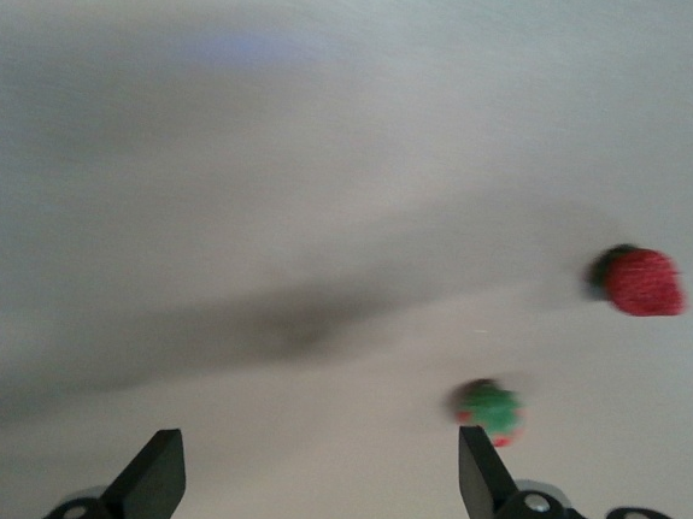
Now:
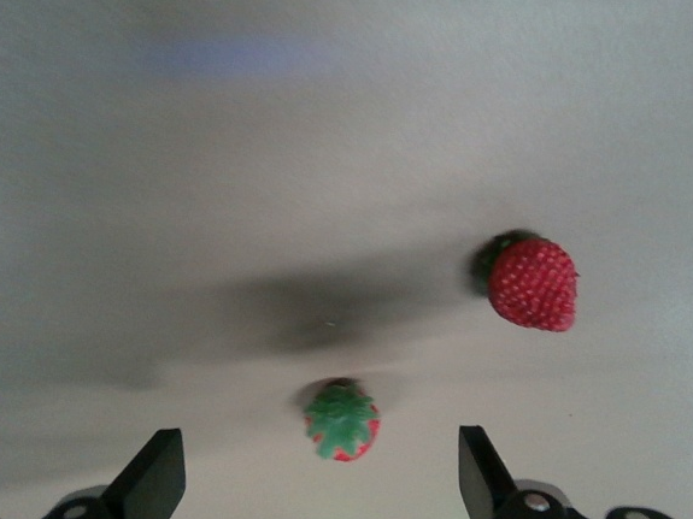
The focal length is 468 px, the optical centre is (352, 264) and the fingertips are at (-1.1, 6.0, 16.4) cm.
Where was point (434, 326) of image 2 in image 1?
[558, 326]
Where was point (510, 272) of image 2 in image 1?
[624, 274]
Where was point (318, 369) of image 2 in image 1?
[461, 372]
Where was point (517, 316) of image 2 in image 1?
[638, 307]
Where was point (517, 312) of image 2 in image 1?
[637, 304]
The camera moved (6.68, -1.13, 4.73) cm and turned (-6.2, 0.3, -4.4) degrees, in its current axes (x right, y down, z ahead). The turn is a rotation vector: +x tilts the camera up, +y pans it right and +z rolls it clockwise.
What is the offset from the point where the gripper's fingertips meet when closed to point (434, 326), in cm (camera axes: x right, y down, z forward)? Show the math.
In image 1: (558, 326)
Lens distortion: small
With the camera's turn undone = (558, 326) rotated by (6.2, -0.3, 4.4) degrees = (550, 290)
Disparity in x = 550 - 434 = 116 px
Pixels from centre = 550 - 352 = 198 px
Depth = (focal length * move right - pixels from centre * move ahead) / disparity = (468 * 6.68 - 198 * 4.73) / 116 = (3126.24 - 936.54) / 116 = 2189.7 / 116 = 18.9 cm
Right of the camera = (x - centre x) * depth / focal length = (434 - 352) * 18.9 / 468 = 3.3 cm
Down from the camera = (y - centre y) * depth / focal length = (326 - 264) * 18.9 / 468 = 2.5 cm
From the fingertips = (right, down, depth) - fingertips = (3.3, 2.5, 18.9) - (-1.1, 6.0, 16.4) = (4.4, -3.5, 2.5) cm
Between the fingers? no
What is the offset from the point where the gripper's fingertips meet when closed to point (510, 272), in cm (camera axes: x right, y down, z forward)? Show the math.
In image 1: (624, 274)
Lens distortion: small
With the camera's turn undone = (624, 274) rotated by (6.2, -0.3, 4.4) degrees = (621, 244)
Disparity in x = 621 - 510 = 111 px
Pixels from centre = 621 - 352 = 269 px
Depth = (focal length * move right - pixels from centre * move ahead) / disparity = (468 * 6.68 - 269 * 4.73) / 111 = (3126.24 - 1272.37) / 111 = 1853.87 / 111 = 16.7 cm
Right of the camera = (x - centre x) * depth / focal length = (510 - 352) * 16.7 / 468 = 5.6 cm
Down from the camera = (y - centre y) * depth / focal length = (272 - 264) * 16.7 / 468 = 0.3 cm
From the fingertips = (right, down, depth) - fingertips = (5.6, 0.3, 16.7) - (-1.1, 6.0, 16.4) = (6.7, -5.7, 0.3) cm
Between the fingers? no
